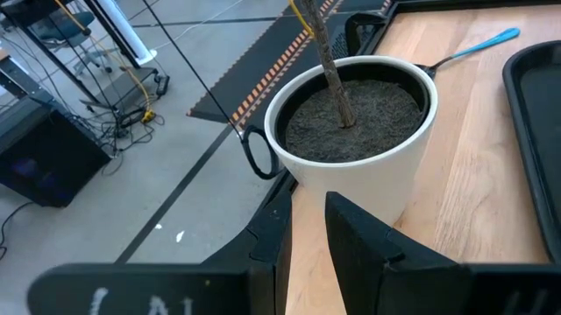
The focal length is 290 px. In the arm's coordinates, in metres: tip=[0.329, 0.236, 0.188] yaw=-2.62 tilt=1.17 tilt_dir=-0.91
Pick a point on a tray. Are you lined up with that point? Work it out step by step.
Tray: at (532, 66)
Going straight down, the gripper lands: below the picture
Error right in the picture ≈ 0.273 m
Error up in the picture ≈ 0.279 m
Picture right, in the arm's axes = (cos(yaw), sin(yaw)) = (cos(-2.62), sin(-2.62)) = (-0.867, -0.498)
Picture up, in the arm's axes = (-sin(yaw), cos(yaw)) = (0.498, -0.867)
Move = error right × picture right + error up × picture up = 0.273 × (-0.867, -0.498) + 0.279 × (0.498, -0.867) = (-0.098, -0.378) m
New position = tip + move = (0.329, 0.236) + (-0.098, -0.378) = (0.231, -0.142) m
Length of the move = √((-0.098)² + (-0.378)²) = 0.390 m
Lined up (within 0.02 m)? 0.390 ≥ 0.02, so no
